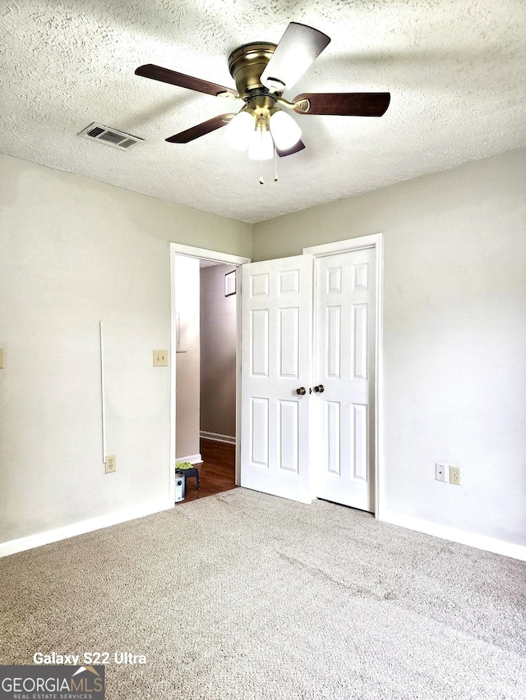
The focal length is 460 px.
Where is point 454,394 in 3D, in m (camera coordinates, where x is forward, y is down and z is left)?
(2.93, 0.28, -1.23)

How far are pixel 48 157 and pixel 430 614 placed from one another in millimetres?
3241

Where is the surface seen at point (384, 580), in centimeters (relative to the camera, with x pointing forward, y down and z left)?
(242, 122, -64)

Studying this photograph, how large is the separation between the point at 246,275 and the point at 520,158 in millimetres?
2254

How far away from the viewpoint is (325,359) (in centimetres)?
371

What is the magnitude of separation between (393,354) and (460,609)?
5.26 ft

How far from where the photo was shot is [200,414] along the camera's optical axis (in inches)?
267

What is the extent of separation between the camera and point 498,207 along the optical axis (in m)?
2.76

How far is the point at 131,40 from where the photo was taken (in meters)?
1.72

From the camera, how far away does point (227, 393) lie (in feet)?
20.7

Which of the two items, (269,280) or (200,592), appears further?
(269,280)

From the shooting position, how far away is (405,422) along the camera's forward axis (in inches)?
125

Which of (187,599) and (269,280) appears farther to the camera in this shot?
(269,280)

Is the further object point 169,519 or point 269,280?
point 269,280

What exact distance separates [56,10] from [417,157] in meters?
2.05

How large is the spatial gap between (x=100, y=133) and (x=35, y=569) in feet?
7.96

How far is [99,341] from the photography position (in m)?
3.15

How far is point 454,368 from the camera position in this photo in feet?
9.64

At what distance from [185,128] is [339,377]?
2.10 metres

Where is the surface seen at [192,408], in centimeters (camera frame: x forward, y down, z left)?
(509, 65, 78)

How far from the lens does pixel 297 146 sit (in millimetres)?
2129

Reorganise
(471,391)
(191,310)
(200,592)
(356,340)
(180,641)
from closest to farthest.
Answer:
(180,641) → (200,592) → (471,391) → (356,340) → (191,310)

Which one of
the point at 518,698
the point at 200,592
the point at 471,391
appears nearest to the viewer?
the point at 518,698
